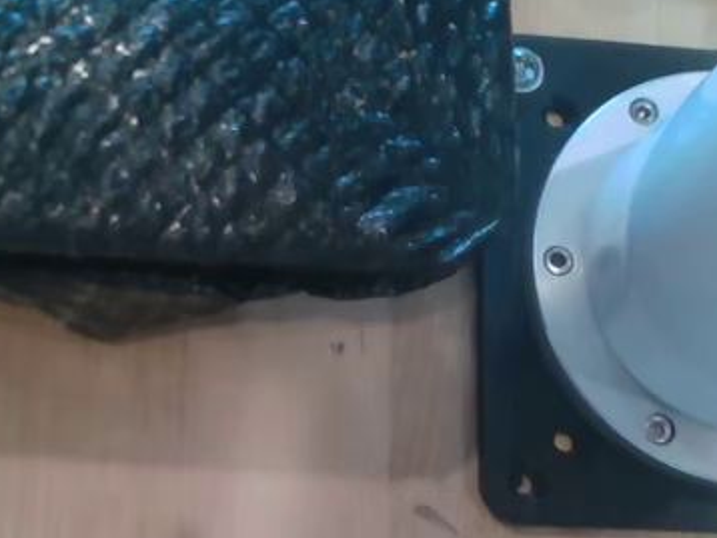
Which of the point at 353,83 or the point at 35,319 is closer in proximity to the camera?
the point at 353,83

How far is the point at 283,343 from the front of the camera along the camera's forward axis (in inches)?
13.34

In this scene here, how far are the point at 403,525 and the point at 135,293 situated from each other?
0.340ft

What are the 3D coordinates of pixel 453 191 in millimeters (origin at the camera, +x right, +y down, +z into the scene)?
(20, -16, 261)

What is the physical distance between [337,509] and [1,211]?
0.436 feet

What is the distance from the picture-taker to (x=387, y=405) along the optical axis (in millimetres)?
339

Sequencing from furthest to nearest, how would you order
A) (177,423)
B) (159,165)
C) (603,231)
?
(603,231) > (177,423) > (159,165)

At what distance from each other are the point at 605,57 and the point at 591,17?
0.053 feet

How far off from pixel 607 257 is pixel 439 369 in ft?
0.183

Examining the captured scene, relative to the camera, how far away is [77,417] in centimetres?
32.3

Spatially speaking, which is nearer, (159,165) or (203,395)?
(159,165)

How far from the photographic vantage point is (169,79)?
24.9 centimetres

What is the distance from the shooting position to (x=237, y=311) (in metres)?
0.339

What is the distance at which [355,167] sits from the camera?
254mm

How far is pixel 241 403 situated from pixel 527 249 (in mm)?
92

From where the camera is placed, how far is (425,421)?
33.9cm

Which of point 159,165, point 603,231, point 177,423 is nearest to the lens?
point 159,165

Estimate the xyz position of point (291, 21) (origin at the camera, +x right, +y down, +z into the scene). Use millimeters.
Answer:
(-14, -51, 258)

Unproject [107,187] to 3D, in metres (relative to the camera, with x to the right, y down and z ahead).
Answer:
(-0.050, -0.016, 0.244)

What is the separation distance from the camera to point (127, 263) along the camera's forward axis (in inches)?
10.56

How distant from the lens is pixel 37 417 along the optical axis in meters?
0.321

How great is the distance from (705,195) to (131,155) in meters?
0.128
